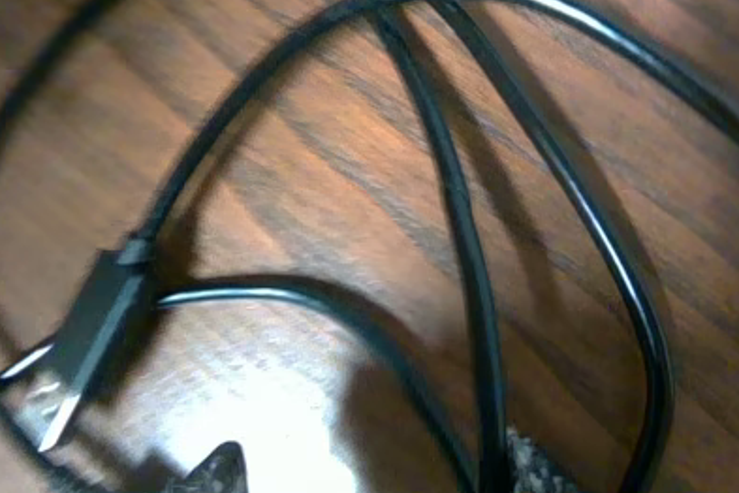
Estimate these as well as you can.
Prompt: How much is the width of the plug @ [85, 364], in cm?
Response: Around 1.6cm across.

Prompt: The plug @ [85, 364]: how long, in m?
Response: It's 0.051m long.

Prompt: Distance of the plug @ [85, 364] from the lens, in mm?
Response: 122mm.

